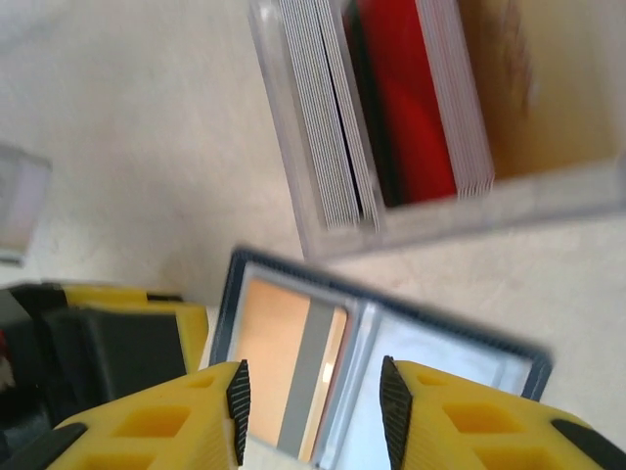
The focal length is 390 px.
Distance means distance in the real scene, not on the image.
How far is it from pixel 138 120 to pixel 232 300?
12.0cm

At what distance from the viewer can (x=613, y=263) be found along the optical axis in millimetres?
151

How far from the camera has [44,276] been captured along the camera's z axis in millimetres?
273

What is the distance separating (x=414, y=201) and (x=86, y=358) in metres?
0.14

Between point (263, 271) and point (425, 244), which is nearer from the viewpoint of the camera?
point (425, 244)

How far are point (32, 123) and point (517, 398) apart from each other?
1.034ft

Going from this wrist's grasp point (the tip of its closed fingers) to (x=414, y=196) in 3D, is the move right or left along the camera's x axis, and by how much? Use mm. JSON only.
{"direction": "right", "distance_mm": 34}

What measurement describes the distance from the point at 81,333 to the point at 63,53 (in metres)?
0.20

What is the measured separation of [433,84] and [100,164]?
8.41 inches

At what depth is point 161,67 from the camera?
21.7 centimetres

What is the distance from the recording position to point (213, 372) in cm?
8.3

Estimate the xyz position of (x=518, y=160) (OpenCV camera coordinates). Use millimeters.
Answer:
(60, -22, 109)

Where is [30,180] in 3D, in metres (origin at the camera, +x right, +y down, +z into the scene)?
(-0.195, -0.039, 0.267)

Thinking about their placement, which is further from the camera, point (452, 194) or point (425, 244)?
point (425, 244)

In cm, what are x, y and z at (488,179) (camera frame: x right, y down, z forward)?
(5.0, -1.6, 10.7)

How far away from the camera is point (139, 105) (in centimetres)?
22.6

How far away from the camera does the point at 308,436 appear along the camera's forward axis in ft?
0.66

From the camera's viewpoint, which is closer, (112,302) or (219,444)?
(219,444)

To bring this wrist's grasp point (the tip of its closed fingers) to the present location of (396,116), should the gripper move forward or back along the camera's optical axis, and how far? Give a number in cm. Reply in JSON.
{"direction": "forward", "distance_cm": 3.9}

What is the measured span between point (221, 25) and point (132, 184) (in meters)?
0.11

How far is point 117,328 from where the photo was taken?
150mm

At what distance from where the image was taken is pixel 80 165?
249 millimetres

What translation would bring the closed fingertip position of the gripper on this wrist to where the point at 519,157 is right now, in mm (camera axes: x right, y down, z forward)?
(59, -58, 15)

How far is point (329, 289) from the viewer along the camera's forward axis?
7.70 inches

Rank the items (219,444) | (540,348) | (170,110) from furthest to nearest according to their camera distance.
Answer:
(170,110) > (540,348) > (219,444)

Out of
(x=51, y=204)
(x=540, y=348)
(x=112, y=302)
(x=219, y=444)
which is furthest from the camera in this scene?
(x=51, y=204)

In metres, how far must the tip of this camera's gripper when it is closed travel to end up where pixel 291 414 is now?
0.13
